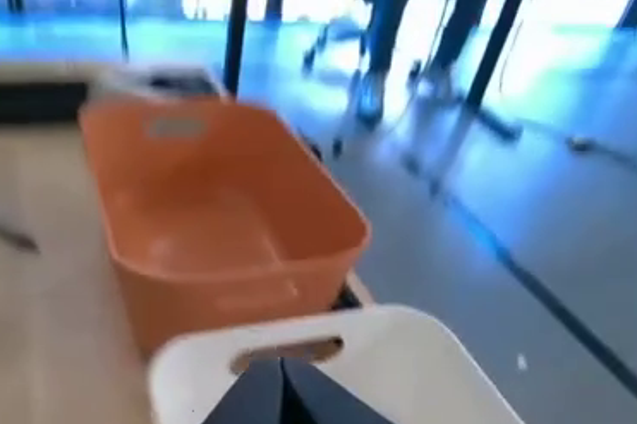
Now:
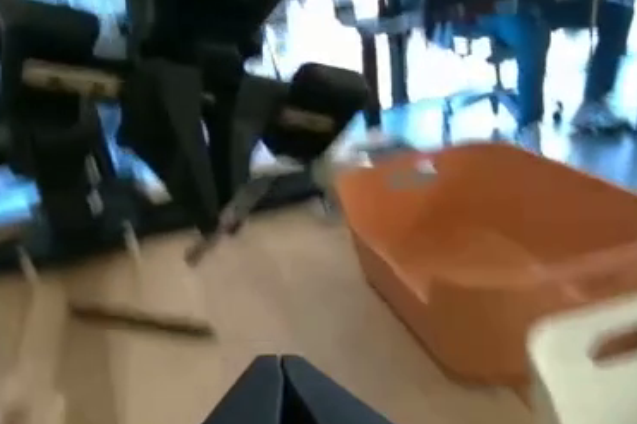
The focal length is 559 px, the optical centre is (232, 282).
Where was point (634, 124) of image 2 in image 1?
[465, 97]
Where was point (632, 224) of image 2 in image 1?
[341, 232]
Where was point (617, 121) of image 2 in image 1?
[453, 90]
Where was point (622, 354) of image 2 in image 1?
hidden
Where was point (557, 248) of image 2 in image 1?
[290, 230]
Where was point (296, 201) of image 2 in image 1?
[69, 118]
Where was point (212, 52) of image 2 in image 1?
out of view
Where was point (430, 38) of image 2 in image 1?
out of view
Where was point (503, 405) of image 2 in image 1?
hidden
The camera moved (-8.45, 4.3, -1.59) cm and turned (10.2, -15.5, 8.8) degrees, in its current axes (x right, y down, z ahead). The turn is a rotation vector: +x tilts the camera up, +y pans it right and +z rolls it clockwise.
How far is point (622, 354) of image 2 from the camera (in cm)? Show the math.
In image 1: hidden, so can't triangulate
Depth by eye ~ 25.1 cm
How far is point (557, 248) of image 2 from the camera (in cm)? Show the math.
In image 1: (290, 230)
Lens distortion: small
Corrected for the turn = (290, 230) rotated by (-10.2, 15.5, -8.8) degrees = (449, 309)
Parallax in x = 449 - 557 = -108 px
Pixels from centre = 449 - 232 = 217 px
Depth = (focal length * move right - pixels from centre * move ahead) / parallax = (559 * (-8.45) - 217 * (-1.59)) / (-108) = (-4723.55 - (-345.03)) / (-108) = -4378.52 / (-108) = 40.5 cm
